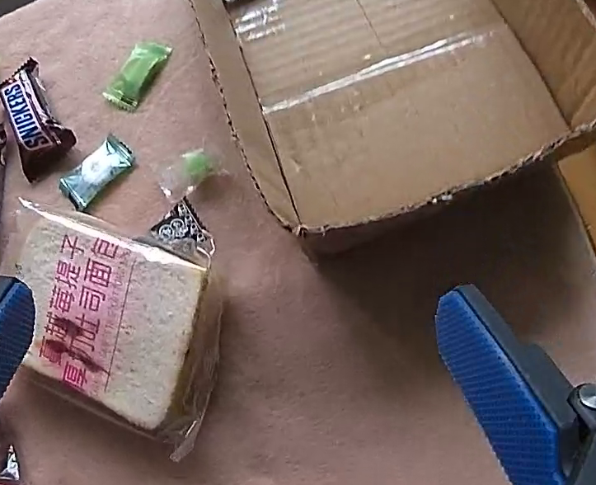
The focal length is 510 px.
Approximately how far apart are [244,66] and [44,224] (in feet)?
0.461

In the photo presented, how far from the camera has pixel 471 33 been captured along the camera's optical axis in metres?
0.265

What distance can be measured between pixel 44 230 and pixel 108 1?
0.616 ft

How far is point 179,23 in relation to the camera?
0.978 feet

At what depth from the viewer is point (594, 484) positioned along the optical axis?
2.36 inches

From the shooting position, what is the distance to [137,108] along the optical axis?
28.8 cm

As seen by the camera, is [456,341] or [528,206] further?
[528,206]

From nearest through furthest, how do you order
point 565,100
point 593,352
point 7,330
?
point 7,330
point 593,352
point 565,100

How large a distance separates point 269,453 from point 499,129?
198mm

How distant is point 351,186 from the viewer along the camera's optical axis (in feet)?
0.831

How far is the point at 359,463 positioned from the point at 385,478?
0.015 m

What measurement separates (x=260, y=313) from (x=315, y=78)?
5.15 inches

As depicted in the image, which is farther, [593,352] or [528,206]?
[528,206]

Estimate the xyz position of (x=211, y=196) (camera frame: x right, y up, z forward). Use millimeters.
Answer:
(-46, 24, 268)

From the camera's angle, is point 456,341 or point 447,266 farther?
point 447,266

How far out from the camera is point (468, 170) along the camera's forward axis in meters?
0.247

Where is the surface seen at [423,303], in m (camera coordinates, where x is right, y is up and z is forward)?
(0.061, -0.031, 0.241)

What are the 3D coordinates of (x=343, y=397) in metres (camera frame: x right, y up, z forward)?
(0.023, -0.074, 0.235)

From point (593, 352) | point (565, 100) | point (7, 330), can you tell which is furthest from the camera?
point (565, 100)

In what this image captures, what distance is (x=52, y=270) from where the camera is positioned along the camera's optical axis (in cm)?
22.0

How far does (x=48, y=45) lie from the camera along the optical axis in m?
0.308

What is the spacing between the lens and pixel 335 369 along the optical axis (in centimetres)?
23.8

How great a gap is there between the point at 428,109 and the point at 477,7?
80 mm
